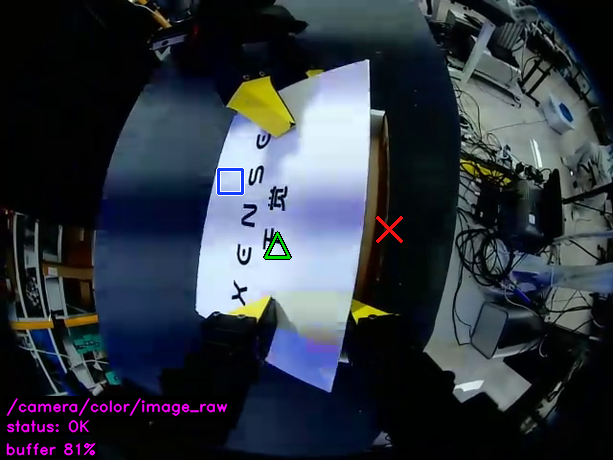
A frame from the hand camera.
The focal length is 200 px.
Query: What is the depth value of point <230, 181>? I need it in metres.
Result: 0.150 metres
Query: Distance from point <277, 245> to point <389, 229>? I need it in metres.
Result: 0.102 metres
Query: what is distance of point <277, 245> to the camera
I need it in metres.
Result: 0.117 metres
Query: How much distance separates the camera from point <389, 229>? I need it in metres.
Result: 0.166 metres
